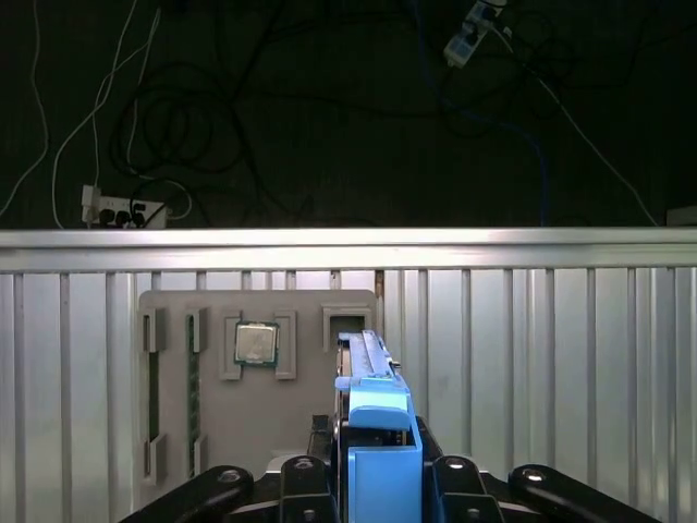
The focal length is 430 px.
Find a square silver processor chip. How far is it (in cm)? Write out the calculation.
Pixel: (257, 338)
Endpoints: (255, 363), (257, 322)
Size in the image = √((257 - 255)² + (363 - 322)²) = 41 px
Actual size ≈ 3.5 cm
Distance = focal length · actual size / size in the image = 430 · 3.5 / 41 = 36.7 cm
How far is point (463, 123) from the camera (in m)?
1.236
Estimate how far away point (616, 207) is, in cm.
126.8
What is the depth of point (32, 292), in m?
0.371
